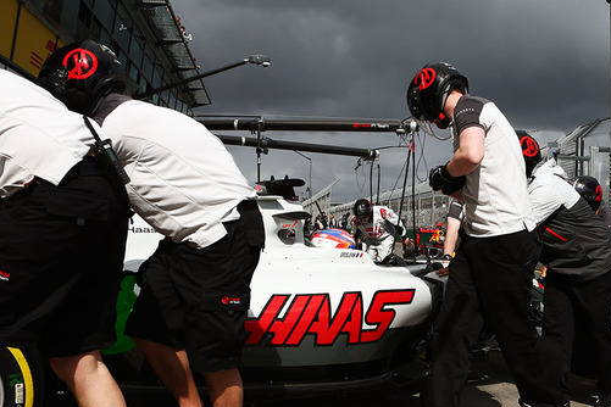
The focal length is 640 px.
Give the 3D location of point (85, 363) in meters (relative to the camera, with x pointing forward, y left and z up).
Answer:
(2.08, 0.71, -0.52)

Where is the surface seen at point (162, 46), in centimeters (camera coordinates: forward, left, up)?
(2359, 513, 563)

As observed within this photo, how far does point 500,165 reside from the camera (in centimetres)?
311

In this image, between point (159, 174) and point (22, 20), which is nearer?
point (159, 174)

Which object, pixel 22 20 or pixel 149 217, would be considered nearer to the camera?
pixel 149 217

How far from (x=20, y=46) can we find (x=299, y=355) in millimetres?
11798

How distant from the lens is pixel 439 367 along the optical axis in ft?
10.0

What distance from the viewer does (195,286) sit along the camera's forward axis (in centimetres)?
247

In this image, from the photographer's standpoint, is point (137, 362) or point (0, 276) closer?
point (0, 276)

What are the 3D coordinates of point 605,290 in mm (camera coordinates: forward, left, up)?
(3542, -1676, -488)

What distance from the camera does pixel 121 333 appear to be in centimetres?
276

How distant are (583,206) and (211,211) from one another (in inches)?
89.8

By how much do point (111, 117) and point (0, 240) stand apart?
28.8 inches

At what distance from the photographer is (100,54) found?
2.67 metres

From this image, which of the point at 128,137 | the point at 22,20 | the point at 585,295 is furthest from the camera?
the point at 22,20

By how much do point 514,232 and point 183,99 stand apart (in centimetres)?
2795

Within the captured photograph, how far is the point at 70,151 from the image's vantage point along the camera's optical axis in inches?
78.7

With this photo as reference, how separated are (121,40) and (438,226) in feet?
34.3

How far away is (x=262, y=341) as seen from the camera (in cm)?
286

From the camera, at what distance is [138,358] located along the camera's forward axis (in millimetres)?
2799

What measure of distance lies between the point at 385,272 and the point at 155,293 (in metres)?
1.30

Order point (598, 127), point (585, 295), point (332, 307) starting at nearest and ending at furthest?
point (332, 307) < point (585, 295) < point (598, 127)

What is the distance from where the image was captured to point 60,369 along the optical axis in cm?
209
